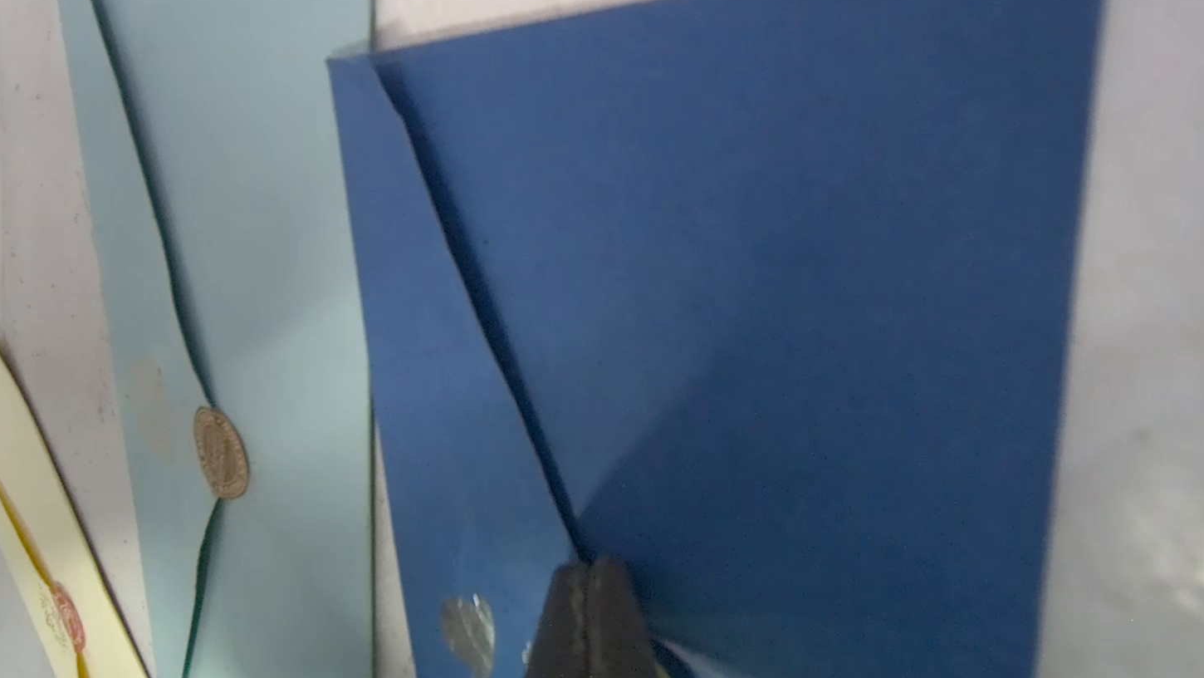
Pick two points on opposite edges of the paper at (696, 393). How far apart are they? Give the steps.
Real span ≈ 11.4 cm
Edge pixels: (381, 434), (1066, 346)
Span in the image = sqrt((1066 - 381)^2 + (434 - 346)^2) = 691 px
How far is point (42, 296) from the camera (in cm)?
19.8
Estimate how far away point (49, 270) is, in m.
0.19
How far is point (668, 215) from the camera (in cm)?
8.0
